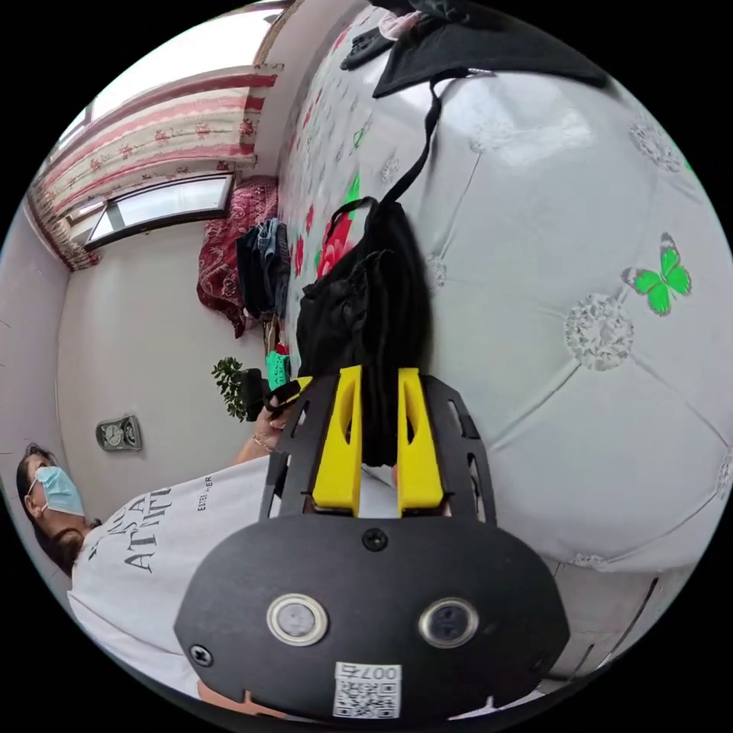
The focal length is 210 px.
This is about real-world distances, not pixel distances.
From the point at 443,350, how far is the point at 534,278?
0.080 meters

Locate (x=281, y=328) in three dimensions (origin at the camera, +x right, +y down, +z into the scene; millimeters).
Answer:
(-493, -255, 1148)

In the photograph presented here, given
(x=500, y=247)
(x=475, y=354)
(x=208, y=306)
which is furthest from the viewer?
(x=208, y=306)

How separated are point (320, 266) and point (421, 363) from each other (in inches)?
13.95

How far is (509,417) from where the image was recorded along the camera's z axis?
109 mm

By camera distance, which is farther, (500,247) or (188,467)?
(188,467)

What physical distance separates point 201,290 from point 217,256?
37.4cm

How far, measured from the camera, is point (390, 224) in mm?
148

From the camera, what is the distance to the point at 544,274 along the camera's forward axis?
80 millimetres

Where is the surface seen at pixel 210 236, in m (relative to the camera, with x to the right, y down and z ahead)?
(-1.244, -1.081, 1.208)

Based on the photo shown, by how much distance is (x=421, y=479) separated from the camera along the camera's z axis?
65mm

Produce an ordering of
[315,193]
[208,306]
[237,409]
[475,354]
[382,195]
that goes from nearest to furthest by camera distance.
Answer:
[475,354], [382,195], [315,193], [237,409], [208,306]

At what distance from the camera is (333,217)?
306 millimetres

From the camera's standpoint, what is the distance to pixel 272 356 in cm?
107.2

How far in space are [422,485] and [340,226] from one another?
1.194ft

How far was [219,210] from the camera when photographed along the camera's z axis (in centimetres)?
113.7

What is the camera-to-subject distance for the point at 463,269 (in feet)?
0.409

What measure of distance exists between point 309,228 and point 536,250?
1.863ft

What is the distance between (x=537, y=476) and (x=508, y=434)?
0.032m

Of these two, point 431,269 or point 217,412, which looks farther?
point 217,412

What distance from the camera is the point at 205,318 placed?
1495 millimetres

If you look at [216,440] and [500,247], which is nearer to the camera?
[500,247]

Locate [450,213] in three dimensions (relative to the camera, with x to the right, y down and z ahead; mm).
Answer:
(60, -115, 122)
